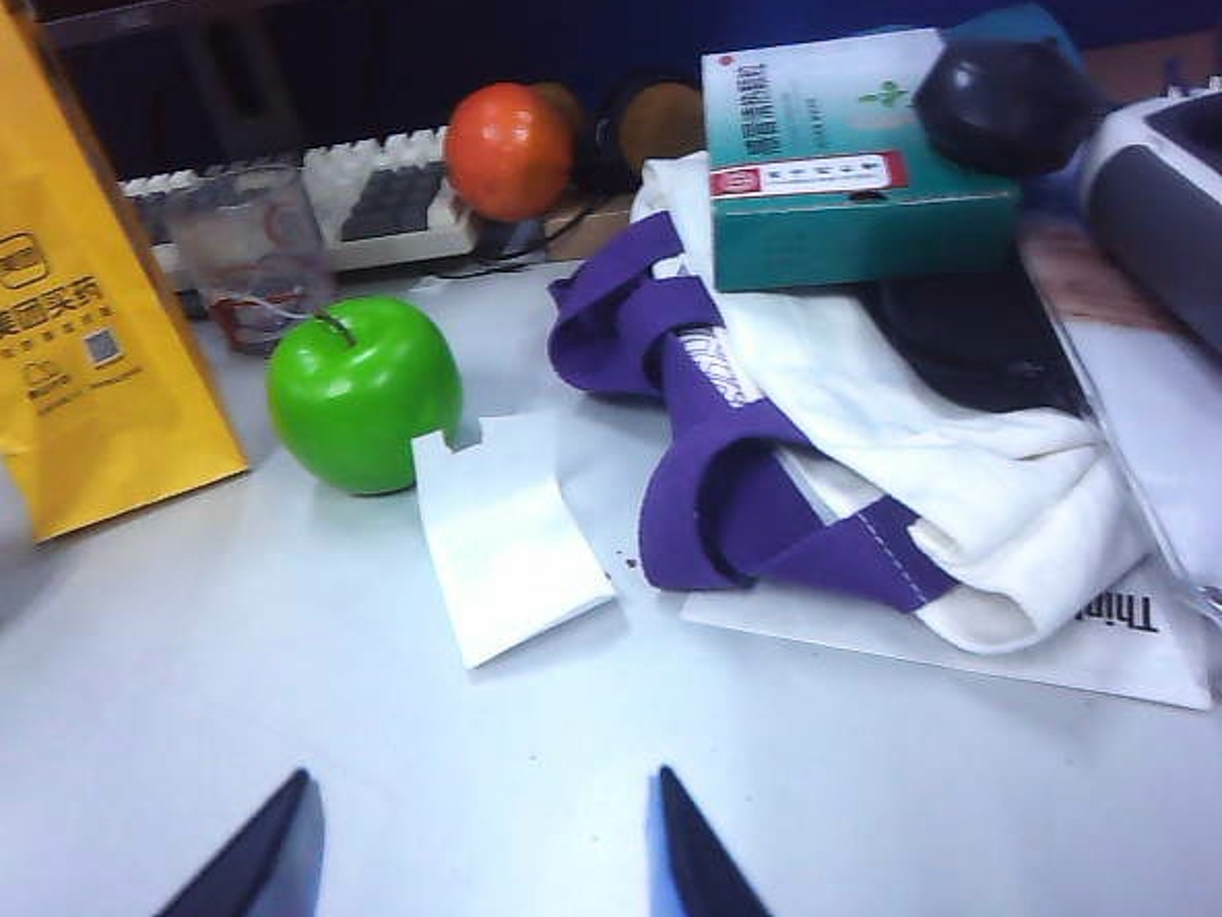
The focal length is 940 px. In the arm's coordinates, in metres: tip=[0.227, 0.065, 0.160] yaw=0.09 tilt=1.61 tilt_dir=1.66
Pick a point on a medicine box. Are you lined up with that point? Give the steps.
Medicine box: pixel (853, 160)
Where the gripper would land if lowered straight down: below the image
Offset right in the image ≈ 0.103 m
Offset up in the image ≈ 0.297 m
Image right, in the arm's axes = (cos(yaw), sin(yaw)) = (cos(0.09), sin(0.09)) = (0.996, 0.090)
Image up, in the arm's axes = (-sin(yaw), cos(yaw)) = (-0.090, 0.996)
Move = offset right × image right + offset up × image up = 0.103 × (0.996, 0.090) + 0.297 × (-0.090, 0.996) = (0.076, 0.305) m
Goal = tip + move = (0.227, 0.065) + (0.076, 0.305) = (0.303, 0.370) m
Length of the move = √(0.076² + 0.305²) = 0.314 m
Lined up (within 0.02 m)? 0.314 ≥ 0.02, so no
